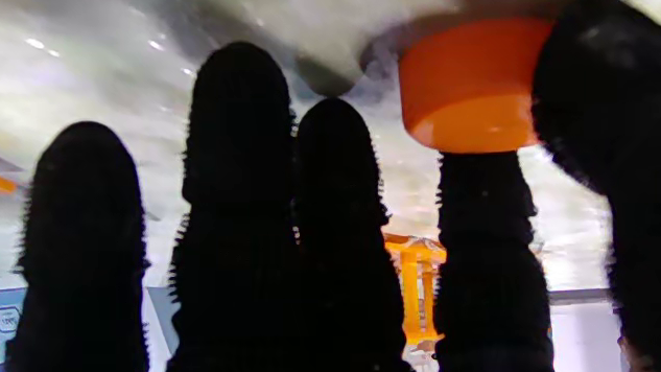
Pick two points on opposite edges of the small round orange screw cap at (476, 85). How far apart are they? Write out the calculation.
Real size ≈ 2.4 cm
Opposite edges: (400, 85), (530, 85)
Size in pixels = 530 - 400 = 130 px
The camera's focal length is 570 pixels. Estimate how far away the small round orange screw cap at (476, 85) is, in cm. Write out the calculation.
Distance = focal length * real size / size in pixels = 570 * 2.4 / 130 = 10.5 cm
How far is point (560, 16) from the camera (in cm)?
9.2
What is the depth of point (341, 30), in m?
0.096
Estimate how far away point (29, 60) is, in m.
0.103
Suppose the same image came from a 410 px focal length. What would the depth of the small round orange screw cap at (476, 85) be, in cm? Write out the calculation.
Distance = focal length * real size / size in pixels = 410 * 2.4 / 130 = 7.6 cm
